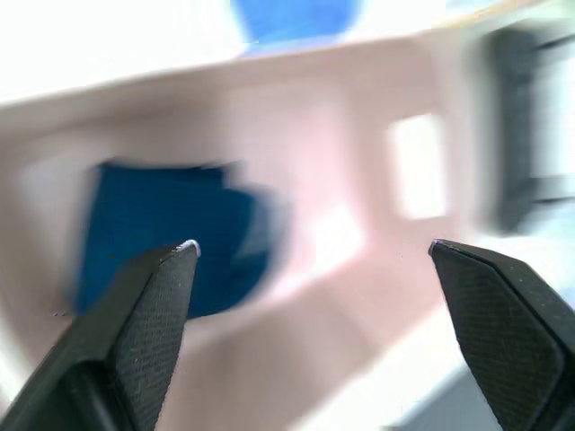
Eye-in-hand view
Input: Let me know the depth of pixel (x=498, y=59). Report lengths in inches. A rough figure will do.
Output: 13 in
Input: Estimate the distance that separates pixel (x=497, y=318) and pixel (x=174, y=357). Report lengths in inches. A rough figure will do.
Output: 3 in
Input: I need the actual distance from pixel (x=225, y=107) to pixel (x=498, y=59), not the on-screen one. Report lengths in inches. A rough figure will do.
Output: 11 in
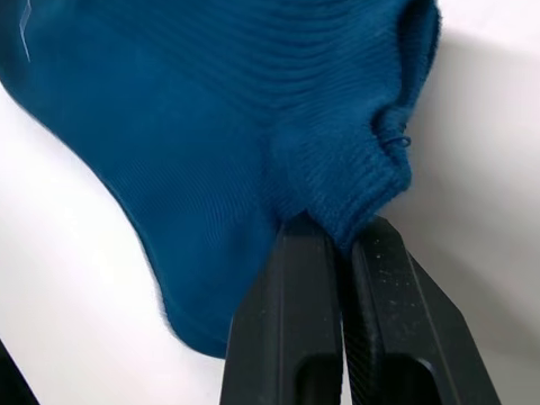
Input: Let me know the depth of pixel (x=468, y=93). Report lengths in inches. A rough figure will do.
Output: 4 in
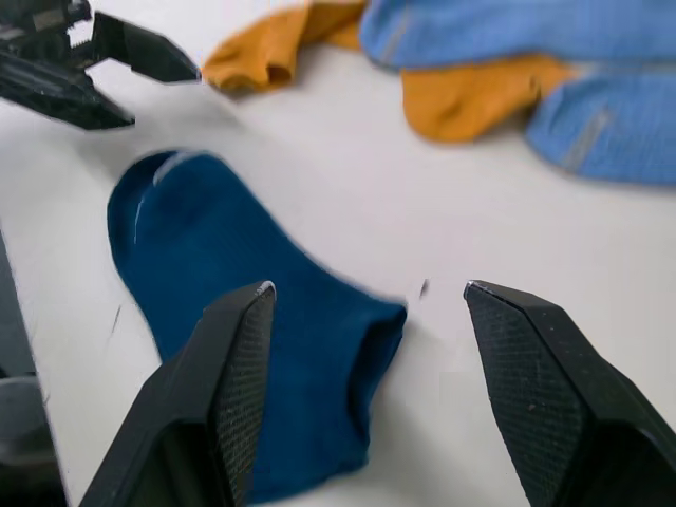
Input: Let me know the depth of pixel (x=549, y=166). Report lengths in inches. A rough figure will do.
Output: 8 in
